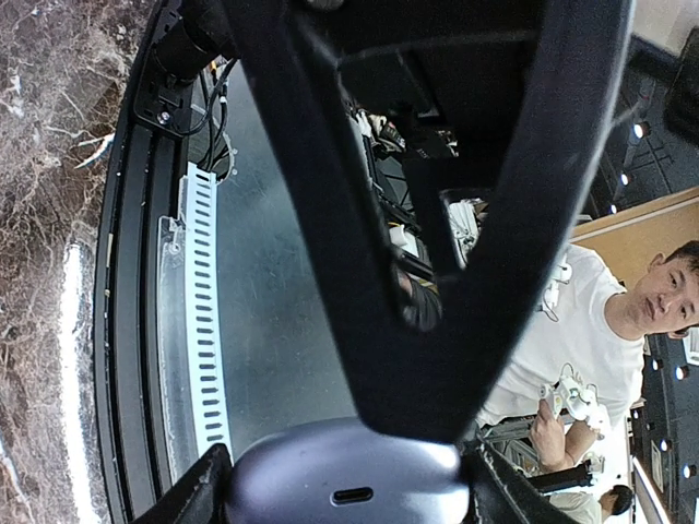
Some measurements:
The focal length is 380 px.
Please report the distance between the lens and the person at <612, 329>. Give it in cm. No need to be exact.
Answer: 74 centimetres
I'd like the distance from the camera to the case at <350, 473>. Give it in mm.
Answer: 75 millimetres
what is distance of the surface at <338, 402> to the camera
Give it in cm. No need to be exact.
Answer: 47 centimetres
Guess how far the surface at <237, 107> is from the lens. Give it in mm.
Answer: 458 millimetres
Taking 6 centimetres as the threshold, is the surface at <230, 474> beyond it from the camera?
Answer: yes
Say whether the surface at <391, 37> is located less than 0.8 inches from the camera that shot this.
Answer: no
